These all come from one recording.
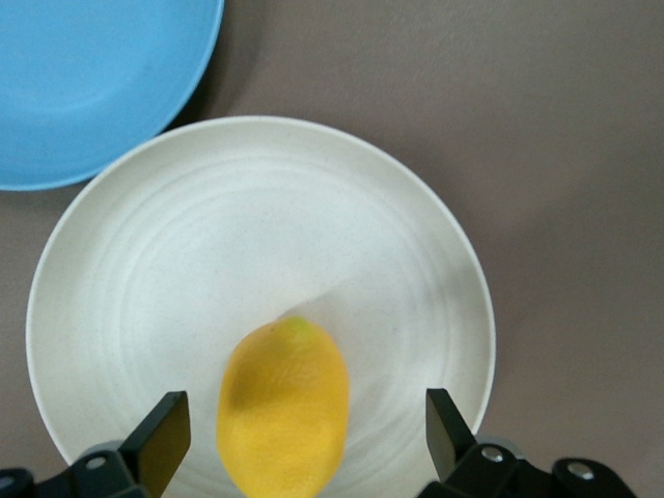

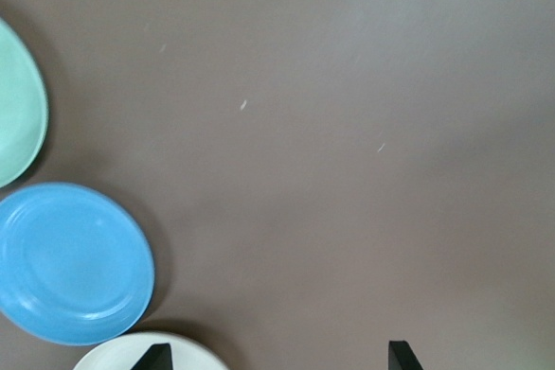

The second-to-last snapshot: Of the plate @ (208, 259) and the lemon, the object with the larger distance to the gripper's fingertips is the plate.
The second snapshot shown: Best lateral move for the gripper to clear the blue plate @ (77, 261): right.
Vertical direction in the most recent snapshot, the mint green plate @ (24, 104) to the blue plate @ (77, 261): down.
